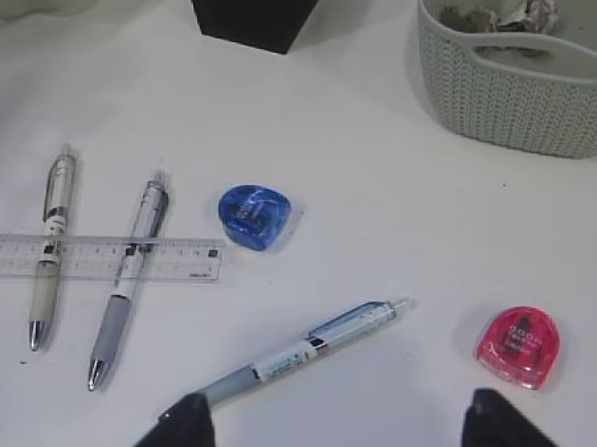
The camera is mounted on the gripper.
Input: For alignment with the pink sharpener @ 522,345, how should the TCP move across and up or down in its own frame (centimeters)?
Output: 10.1 right, 10.0 down
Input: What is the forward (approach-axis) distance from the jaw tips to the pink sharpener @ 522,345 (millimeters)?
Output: 190
